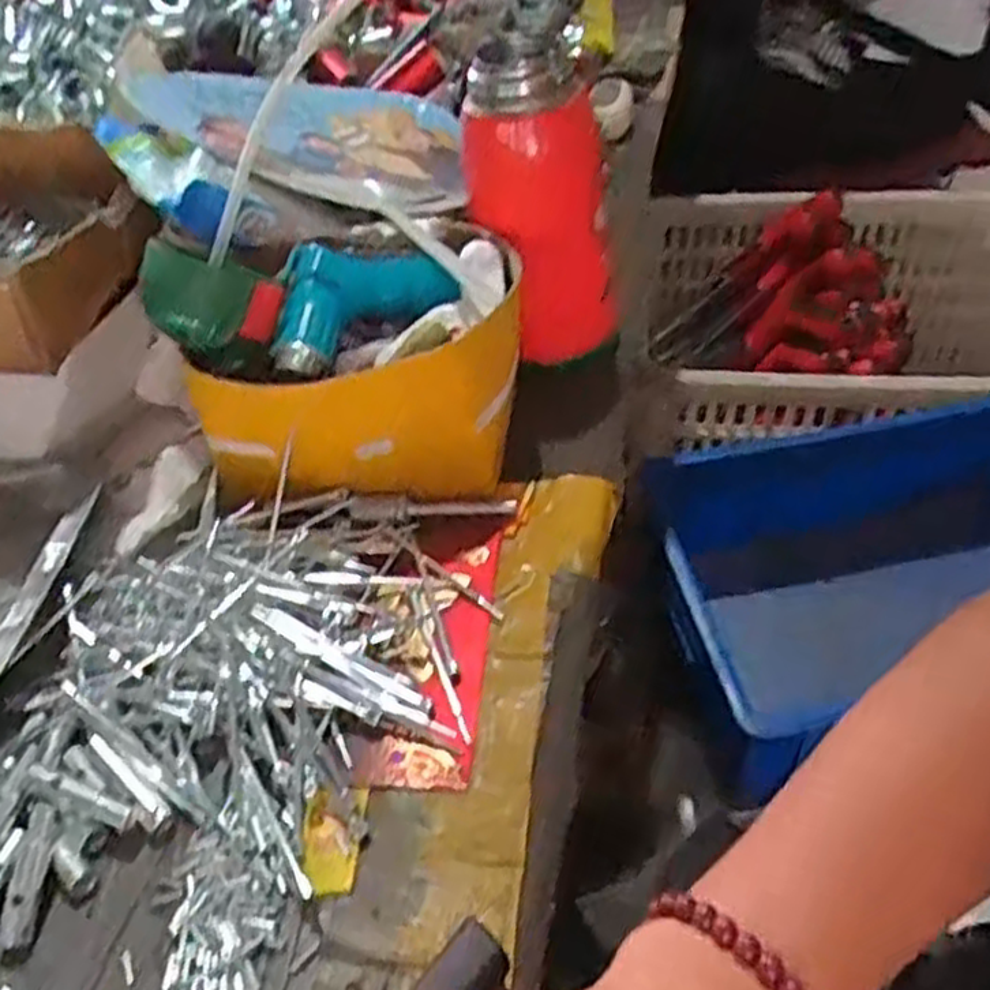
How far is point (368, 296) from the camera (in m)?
0.473
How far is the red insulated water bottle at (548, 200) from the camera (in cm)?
53.3
